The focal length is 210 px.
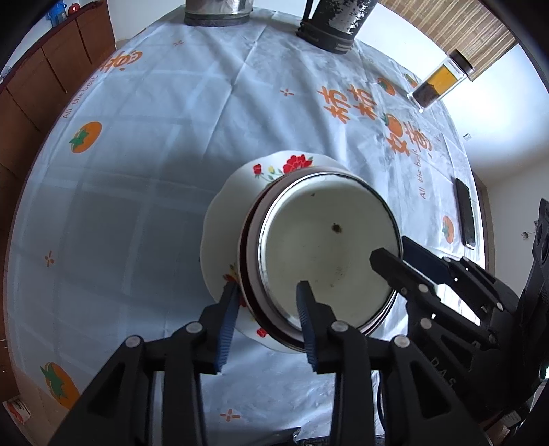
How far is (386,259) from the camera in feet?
0.421

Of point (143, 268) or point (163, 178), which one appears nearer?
point (143, 268)

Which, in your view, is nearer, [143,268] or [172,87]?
[143,268]

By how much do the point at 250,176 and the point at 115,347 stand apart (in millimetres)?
220

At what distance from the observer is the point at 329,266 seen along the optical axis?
0.173 metres

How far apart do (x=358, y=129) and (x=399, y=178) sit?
100mm

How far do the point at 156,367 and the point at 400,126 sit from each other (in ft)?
1.545

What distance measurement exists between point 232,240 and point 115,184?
15.5 cm

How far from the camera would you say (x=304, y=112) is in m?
0.254

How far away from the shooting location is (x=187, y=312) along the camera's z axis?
0.177 m

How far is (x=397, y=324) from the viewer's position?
0.737ft

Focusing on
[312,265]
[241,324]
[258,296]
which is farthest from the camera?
[312,265]

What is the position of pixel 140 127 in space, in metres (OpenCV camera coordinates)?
(-0.160, -0.134, 0.200)

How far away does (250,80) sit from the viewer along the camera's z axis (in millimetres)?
248

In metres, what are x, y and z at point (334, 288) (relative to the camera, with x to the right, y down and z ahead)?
(0.056, 0.046, 0.169)

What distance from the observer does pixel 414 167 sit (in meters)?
0.292

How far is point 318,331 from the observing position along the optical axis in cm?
7.7

